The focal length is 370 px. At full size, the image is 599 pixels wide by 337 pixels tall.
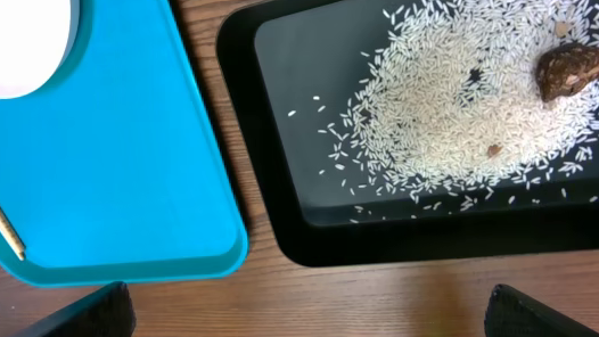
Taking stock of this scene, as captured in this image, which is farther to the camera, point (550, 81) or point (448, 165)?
point (448, 165)

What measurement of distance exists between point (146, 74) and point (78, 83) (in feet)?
0.216

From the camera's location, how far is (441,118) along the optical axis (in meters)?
0.249

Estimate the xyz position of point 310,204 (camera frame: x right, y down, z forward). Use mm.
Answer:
(9, 29, 303)

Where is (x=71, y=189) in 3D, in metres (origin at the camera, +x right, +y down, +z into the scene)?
(-0.218, 0.020, 0.356)

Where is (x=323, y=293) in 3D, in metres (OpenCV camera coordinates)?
(0.023, 0.115, 0.340)

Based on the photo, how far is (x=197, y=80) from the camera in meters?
0.281

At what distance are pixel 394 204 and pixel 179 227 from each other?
7.73 inches

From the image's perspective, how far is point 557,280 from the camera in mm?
281

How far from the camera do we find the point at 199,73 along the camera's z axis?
278mm

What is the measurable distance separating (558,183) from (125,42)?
1.081 ft

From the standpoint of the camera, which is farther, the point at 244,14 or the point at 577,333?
the point at 244,14

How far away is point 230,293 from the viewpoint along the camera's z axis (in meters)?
0.367

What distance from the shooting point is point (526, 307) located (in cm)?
7.7

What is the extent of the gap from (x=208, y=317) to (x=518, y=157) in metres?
0.327

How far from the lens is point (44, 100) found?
31.9cm

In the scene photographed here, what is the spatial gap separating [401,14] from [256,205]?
185 millimetres

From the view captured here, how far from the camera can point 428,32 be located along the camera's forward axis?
9.00 inches

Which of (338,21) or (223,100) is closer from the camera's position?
(338,21)

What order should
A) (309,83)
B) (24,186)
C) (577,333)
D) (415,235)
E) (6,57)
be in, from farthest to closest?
(24,186) → (6,57) → (415,235) → (309,83) → (577,333)

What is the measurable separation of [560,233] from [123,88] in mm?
340

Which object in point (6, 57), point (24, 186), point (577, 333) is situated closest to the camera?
point (577, 333)

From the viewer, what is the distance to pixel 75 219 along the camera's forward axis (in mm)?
370
